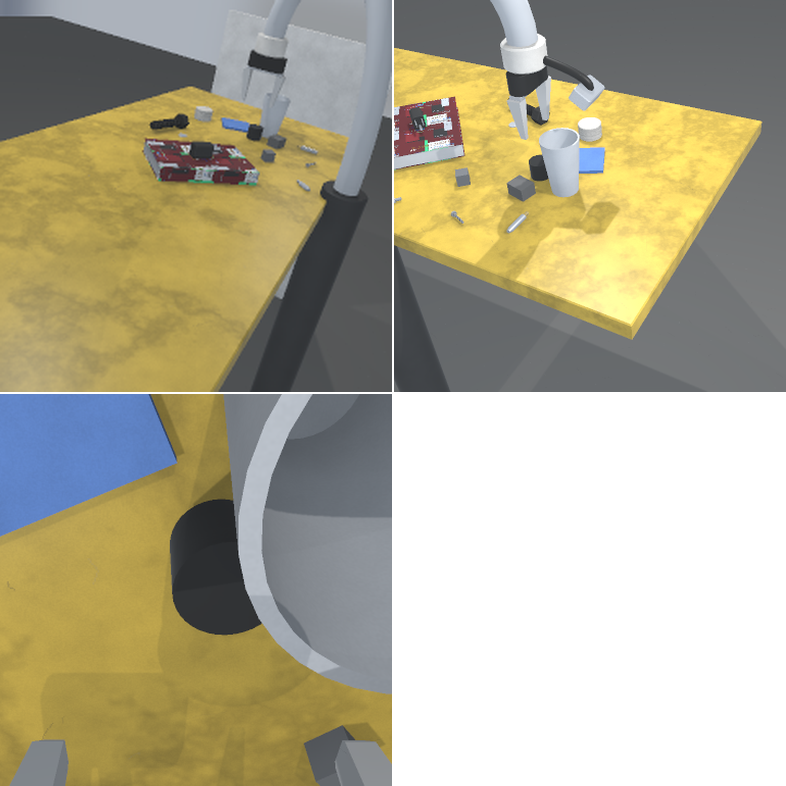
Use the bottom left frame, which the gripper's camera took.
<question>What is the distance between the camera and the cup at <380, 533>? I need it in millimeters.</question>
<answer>about 109 mm</answer>
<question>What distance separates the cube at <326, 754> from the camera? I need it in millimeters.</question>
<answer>about 234 mm</answer>
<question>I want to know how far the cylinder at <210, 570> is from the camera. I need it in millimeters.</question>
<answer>about 146 mm</answer>
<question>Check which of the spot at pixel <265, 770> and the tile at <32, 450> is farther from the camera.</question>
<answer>the spot at pixel <265, 770></answer>
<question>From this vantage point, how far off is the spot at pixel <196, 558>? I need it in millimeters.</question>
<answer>about 143 mm</answer>
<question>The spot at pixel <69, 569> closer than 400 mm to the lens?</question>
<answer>yep</answer>
